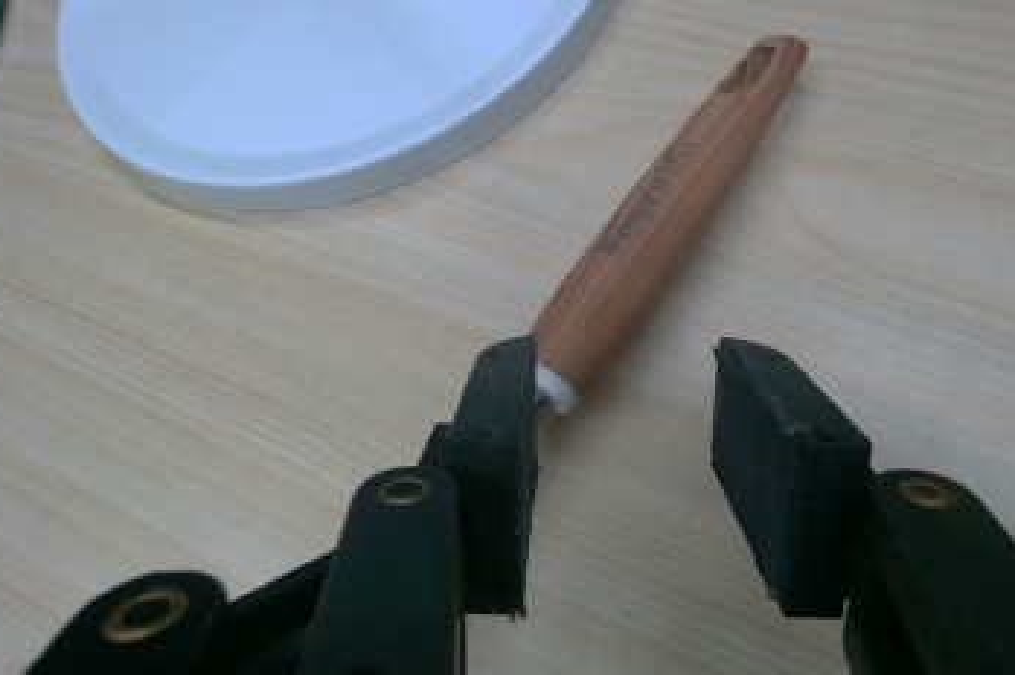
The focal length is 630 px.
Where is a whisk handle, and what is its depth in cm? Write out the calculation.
Pixel: (670, 199)
Edge pixels: (639, 180), (703, 227)
Size in the image = sqrt((703 - 639)^2 + (227 - 180)^2) = 79 px
True size ≈ 1.9 cm
Depth = focal length * true size / size in the image = 630 * 1.9 / 79 = 15.2 cm
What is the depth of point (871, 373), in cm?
14.9
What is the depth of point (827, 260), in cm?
16.1
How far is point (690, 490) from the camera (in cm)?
14.6
